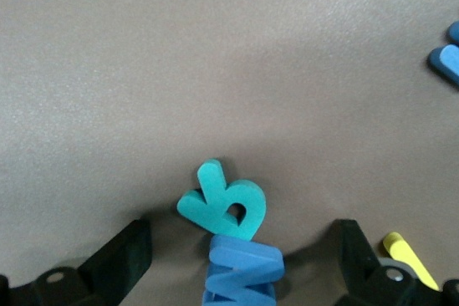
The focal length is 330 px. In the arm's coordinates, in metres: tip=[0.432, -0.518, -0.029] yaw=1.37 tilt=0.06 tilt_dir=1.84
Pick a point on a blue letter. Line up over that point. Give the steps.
Blue letter: at (242, 273)
Going straight down, the gripper lands at: (244, 235)
Error right in the image ≈ -0.001 m
Error up in the image ≈ -0.001 m
Image right, in the arm's axes = (cos(yaw), sin(yaw)) = (cos(1.37), sin(1.37)) = (0.199, 0.980)
Image up, in the arm's axes = (-sin(yaw), cos(yaw)) = (-0.980, 0.199)
Move = error right × image right + error up × image up = -0.001 × (0.199, 0.980) + (-0.001) × (-0.980, 0.199) = (0.001, -0.001) m
Goal = tip + move = (0.432, -0.518) + (0.001, -0.001) = (0.433, -0.519) m
Distance to move = √(0.001² + (-0.001)²) = 0.001 m
Lined up already (within 0.02 m)? 0.001 < 0.02, so yes
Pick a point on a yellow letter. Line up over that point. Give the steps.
Yellow letter: at (410, 258)
Going straight down, the gripper lands at: (244, 235)
Error right in the image ≈ 0.070 m
Error up in the image ≈ 0.000 m
Image right, in the arm's axes = (cos(yaw), sin(yaw)) = (cos(1.37), sin(1.37)) = (0.199, 0.980)
Image up, in the arm's axes = (-sin(yaw), cos(yaw)) = (-0.980, 0.199)
Move = error right × image right + error up × image up = 0.070 × (0.199, 0.980) + 0.000 × (-0.980, 0.199) = (0.014, 0.069) m
Goal = tip + move = (0.432, -0.518) + (0.014, 0.069) = (0.446, -0.449) m
Distance to move = √(0.014² + 0.069²) = 0.070 m
Lined up already (within 0.02 m)? 0.070 ≥ 0.02, so no
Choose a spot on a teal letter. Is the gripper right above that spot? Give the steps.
Teal letter: at (223, 201)
Going straight down, the gripper lands at: (244, 235)
Error right in the image ≈ -0.008 m
Error up in the image ≈ 0.028 m
Image right, in the arm's axes = (cos(yaw), sin(yaw)) = (cos(1.37), sin(1.37)) = (0.199, 0.980)
Image up, in the arm's axes = (-sin(yaw), cos(yaw)) = (-0.980, 0.199)
Move = error right × image right + error up × image up = -0.008 × (0.199, 0.980) + 0.028 × (-0.980, 0.199) = (-0.029, -0.002) m
Goal = tip + move = (0.432, -0.518) + (-0.029, -0.002) = (0.403, -0.520) m
Distance to move = √((-0.029)² + (-0.002)²) = 0.029 m
Lined up (within 0.02 m)? 0.029 ≥ 0.02, so no
